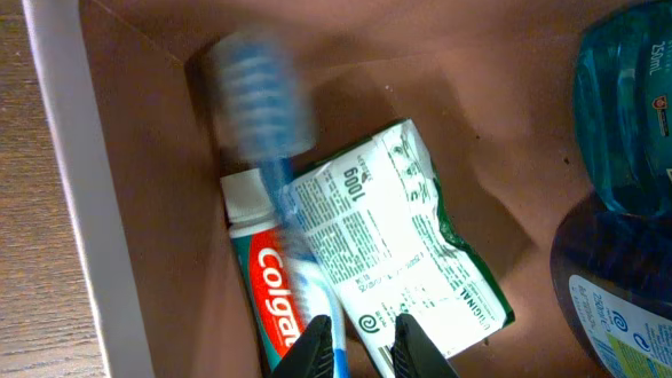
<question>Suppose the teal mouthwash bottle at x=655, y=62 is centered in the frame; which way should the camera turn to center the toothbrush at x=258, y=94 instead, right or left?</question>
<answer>Left</answer>
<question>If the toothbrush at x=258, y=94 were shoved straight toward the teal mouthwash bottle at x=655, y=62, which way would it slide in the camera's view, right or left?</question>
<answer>Right</answer>
